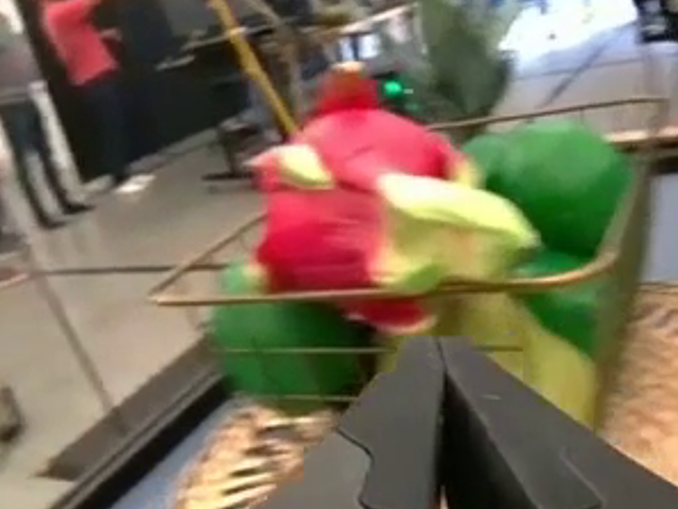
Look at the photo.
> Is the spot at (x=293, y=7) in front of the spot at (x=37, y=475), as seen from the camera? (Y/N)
N
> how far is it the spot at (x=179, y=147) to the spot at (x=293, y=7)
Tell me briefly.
roughly 124 centimetres
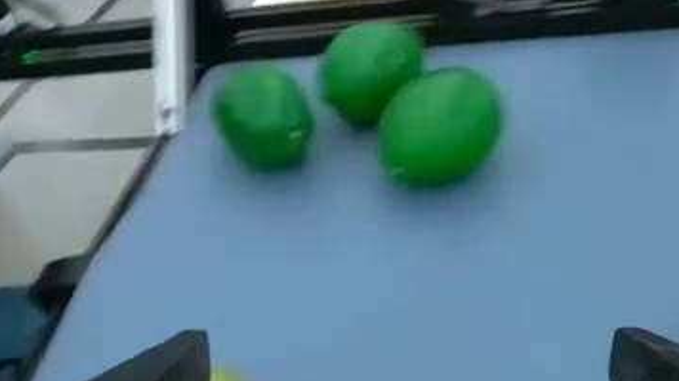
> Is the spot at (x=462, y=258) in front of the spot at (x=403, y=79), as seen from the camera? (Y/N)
Y
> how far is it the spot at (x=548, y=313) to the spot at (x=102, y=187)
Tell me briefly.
roughly 164 centimetres
